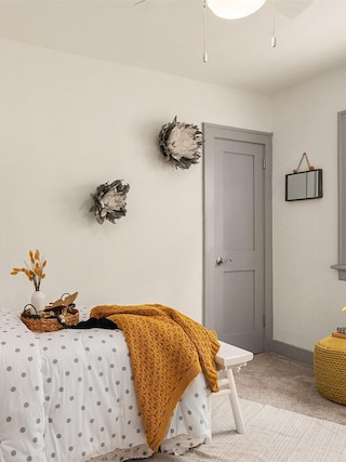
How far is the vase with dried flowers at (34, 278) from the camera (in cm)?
246.8
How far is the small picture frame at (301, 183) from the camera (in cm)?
359.8
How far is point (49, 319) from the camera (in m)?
2.246
